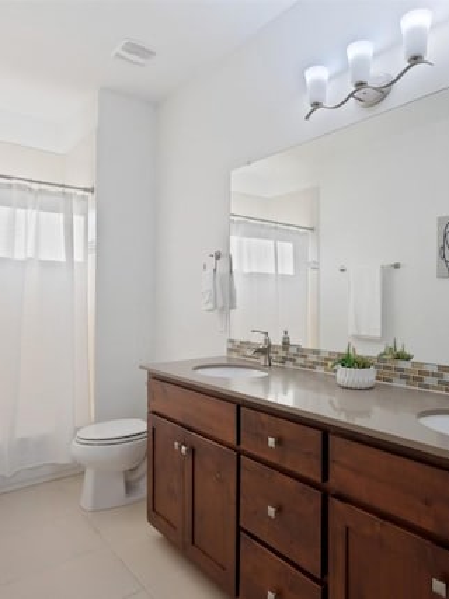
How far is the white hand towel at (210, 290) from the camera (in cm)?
242.7
